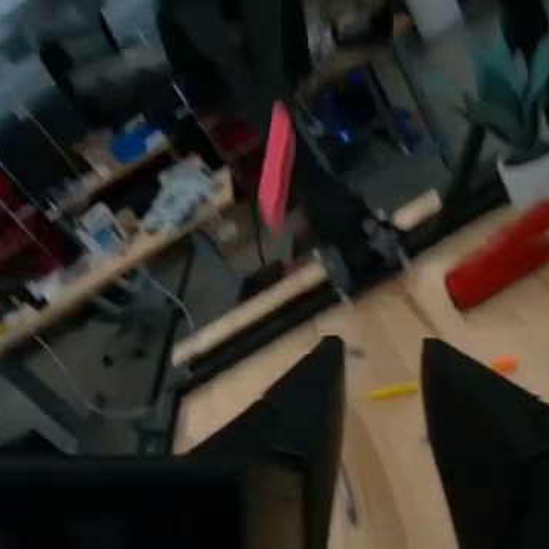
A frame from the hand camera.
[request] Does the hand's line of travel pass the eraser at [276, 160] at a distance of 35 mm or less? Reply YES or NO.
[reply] NO.
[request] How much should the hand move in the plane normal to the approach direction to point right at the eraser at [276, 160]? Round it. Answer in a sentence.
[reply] It's 4 cm left and 3 cm up in the gripper's frame.
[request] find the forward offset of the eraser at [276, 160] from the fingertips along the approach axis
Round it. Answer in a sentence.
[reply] Depth-wise, along the approach, the eraser at [276, 160] lies in front of the fingers by 11 cm.
